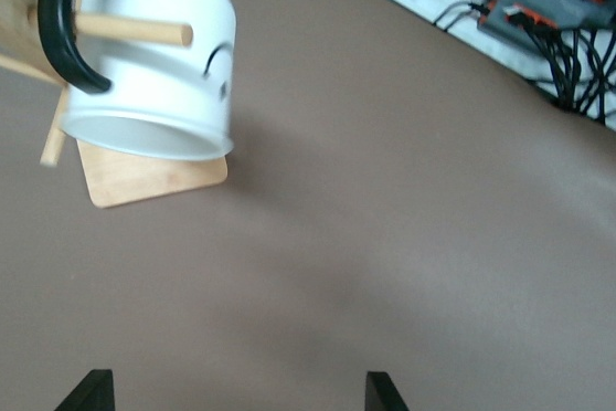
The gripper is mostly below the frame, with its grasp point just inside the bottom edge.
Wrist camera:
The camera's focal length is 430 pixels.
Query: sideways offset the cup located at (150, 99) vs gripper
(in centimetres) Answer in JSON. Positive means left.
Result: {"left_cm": 4.4}
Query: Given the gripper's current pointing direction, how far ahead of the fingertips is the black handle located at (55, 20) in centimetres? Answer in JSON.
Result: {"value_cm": 2.1}
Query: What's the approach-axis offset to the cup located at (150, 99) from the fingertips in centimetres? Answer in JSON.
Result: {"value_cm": 4.8}
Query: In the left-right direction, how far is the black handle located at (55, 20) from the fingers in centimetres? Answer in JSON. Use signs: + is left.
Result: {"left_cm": 7.5}
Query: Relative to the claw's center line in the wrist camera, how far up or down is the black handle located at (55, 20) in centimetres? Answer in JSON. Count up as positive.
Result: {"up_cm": 14.7}
